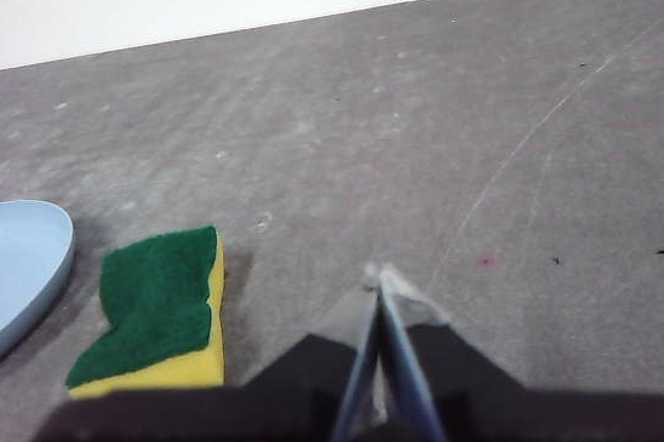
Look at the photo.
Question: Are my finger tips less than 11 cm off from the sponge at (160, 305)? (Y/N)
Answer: N

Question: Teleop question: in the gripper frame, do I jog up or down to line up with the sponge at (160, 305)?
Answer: down

